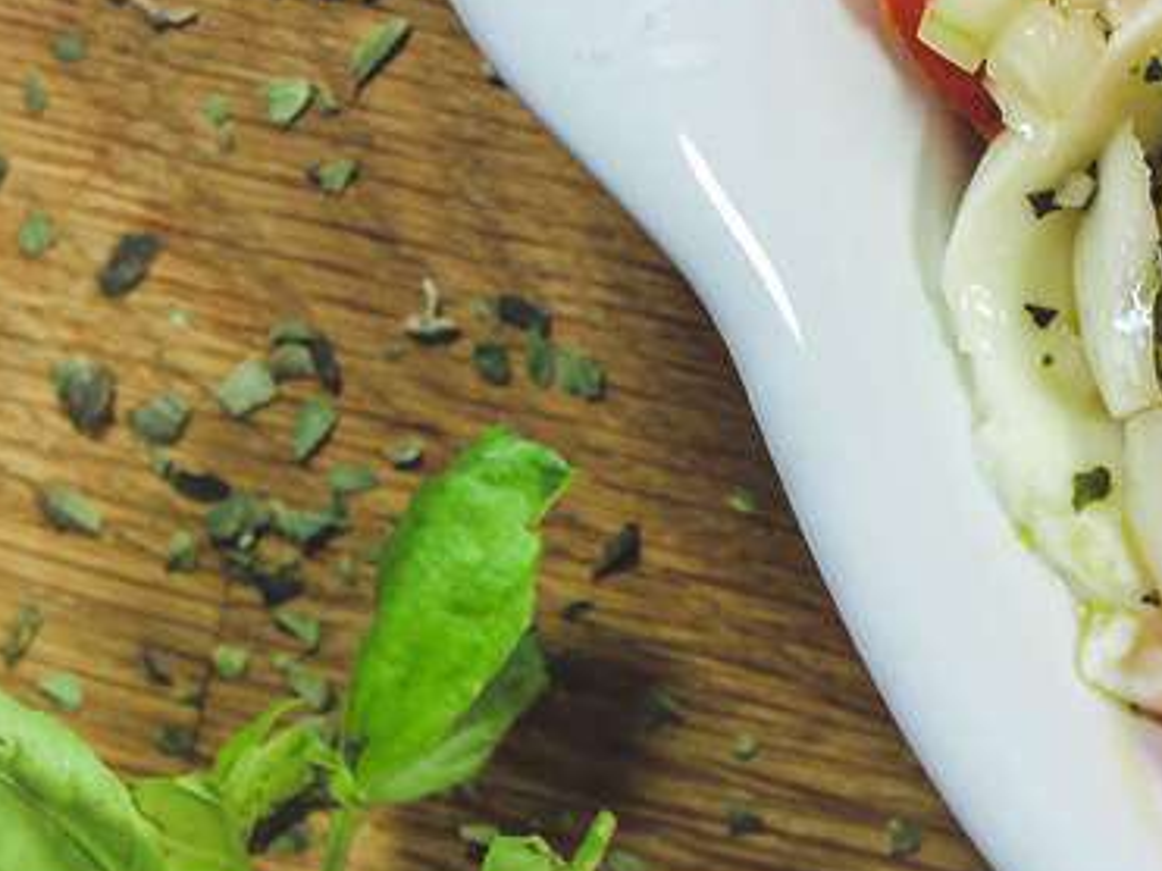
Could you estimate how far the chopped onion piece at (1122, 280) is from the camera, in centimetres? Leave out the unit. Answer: 37
